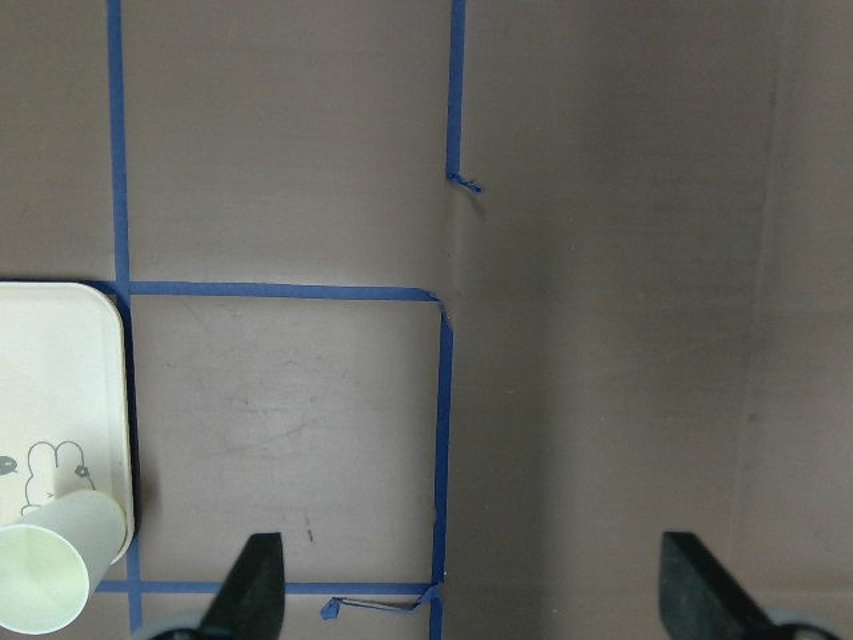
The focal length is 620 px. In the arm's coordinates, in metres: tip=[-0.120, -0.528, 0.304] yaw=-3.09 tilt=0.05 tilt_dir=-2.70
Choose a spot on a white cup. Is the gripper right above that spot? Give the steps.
White cup: pixel (43, 594)
Spot straight below the gripper: (429, 360)
Offset right in the image: about -0.274 m
Offset up in the image: about -0.151 m
Image right, in the arm's axes = (cos(yaw), sin(yaw)) = (cos(-3.09), sin(-3.09)) = (-0.999, -0.052)
Image up, in the arm's axes = (-sin(yaw), cos(yaw)) = (0.052, -0.999)
Move = offset right * image right + offset up * image up = -0.274 * (-0.999, -0.052) + (-0.151) * (0.052, -0.999) = (0.266, 0.165) m
Target = tip + move = (-0.120, -0.528) + (0.266, 0.165) = (0.146, -0.363) m
Length of the move = sqrt(0.266^2 + 0.165^2) = 0.313 m
Lined up (within 0.02 m)? 0.313 >= 0.02, so no
